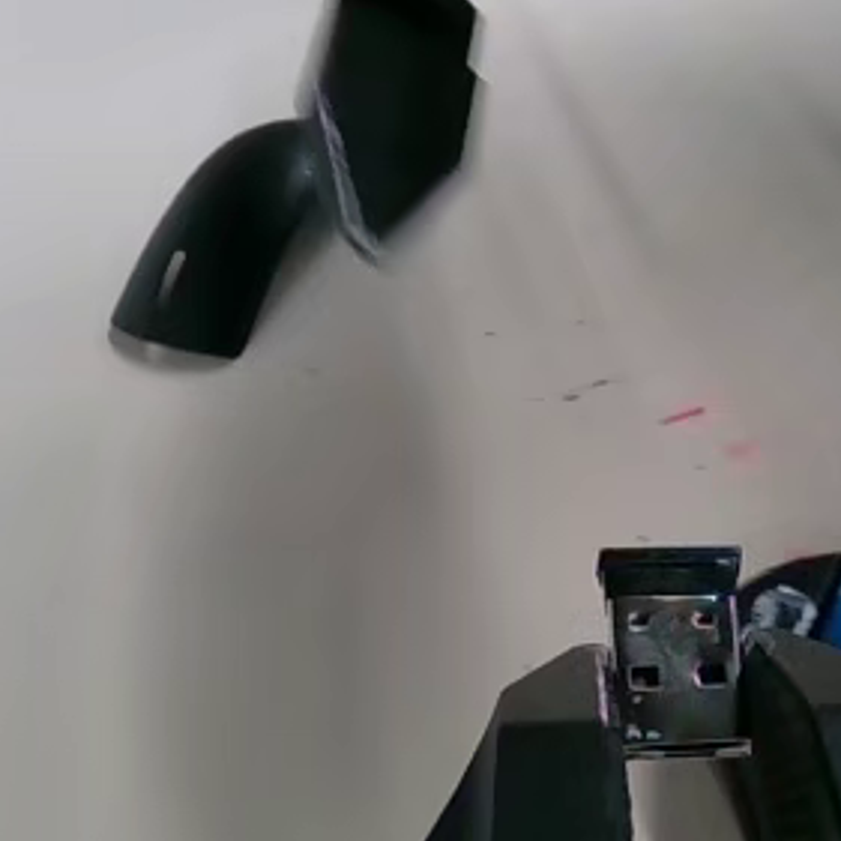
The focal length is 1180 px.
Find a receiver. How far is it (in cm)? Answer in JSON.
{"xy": [668, 650], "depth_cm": 10.3}
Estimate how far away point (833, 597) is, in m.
0.23
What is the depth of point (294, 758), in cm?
26.4
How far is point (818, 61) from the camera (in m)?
0.38
